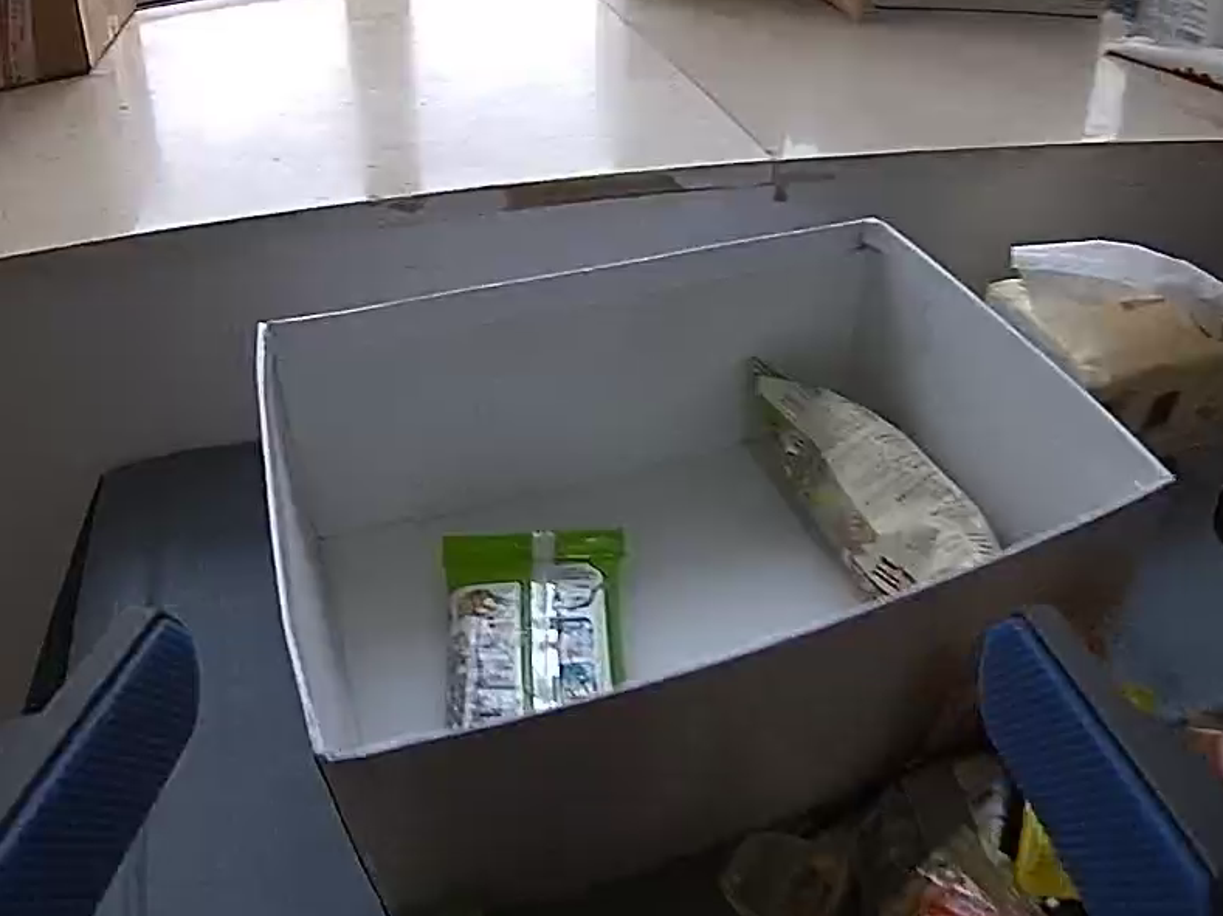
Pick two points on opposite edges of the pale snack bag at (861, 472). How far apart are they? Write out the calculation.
Physical size ≈ 5.9 cm
Edges: (806, 519), (907, 435)
Size in pixels = √((907 - 806)² + (519 - 435)²) = 131 px
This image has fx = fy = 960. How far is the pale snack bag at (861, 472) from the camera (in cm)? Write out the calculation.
Distance = focal length × physical size / size in pixels = 960 × 5.9 / 131 = 43.2 cm
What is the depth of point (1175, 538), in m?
0.420
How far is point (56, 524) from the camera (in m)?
0.481
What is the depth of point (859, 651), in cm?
25.5
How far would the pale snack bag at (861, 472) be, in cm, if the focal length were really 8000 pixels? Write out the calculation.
Distance = focal length × physical size / size in pixels = 8000 × 5.9 / 131 = 360.3 cm
